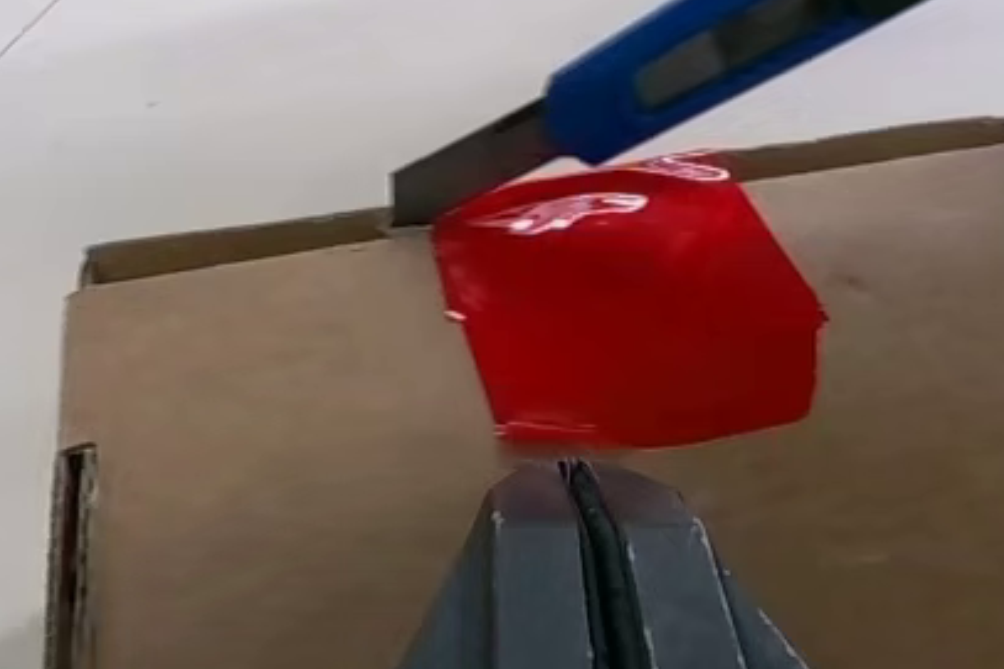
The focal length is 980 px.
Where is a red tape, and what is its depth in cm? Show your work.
Pixel: (630, 304)
Edge pixels: (468, 337), (800, 278)
Size in pixels = sqrt((800 - 468)^2 + (337 - 278)^2) = 337 px
True size: about 4.5 cm
Distance = focal length * true size / size in pixels = 980 * 4.5 / 337 = 13.1 cm
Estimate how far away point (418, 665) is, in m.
0.070
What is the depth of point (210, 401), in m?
0.120
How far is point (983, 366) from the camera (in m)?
0.124
